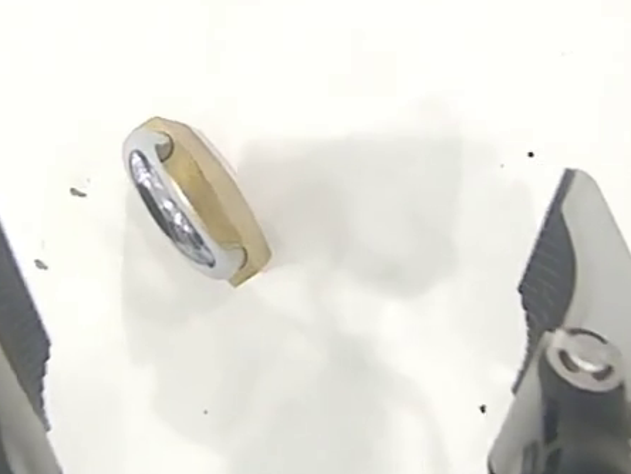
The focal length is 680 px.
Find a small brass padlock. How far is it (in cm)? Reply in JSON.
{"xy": [196, 198], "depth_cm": 16.2}
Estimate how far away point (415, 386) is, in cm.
19.0
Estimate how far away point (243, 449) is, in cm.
19.4
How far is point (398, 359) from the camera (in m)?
0.190
